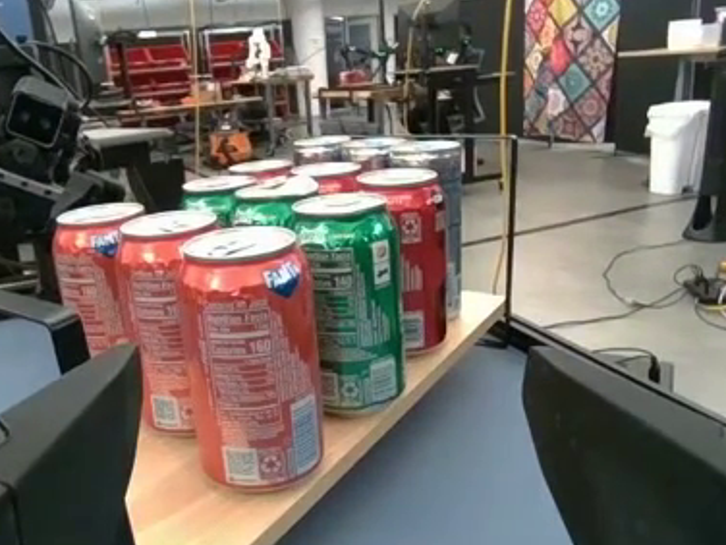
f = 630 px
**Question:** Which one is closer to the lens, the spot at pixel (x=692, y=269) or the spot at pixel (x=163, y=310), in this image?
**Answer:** The spot at pixel (x=163, y=310)

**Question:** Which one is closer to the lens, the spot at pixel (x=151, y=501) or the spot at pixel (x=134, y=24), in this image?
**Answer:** The spot at pixel (x=151, y=501)

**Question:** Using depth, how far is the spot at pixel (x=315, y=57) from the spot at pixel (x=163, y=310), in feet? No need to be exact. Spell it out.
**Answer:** Sixteen feet

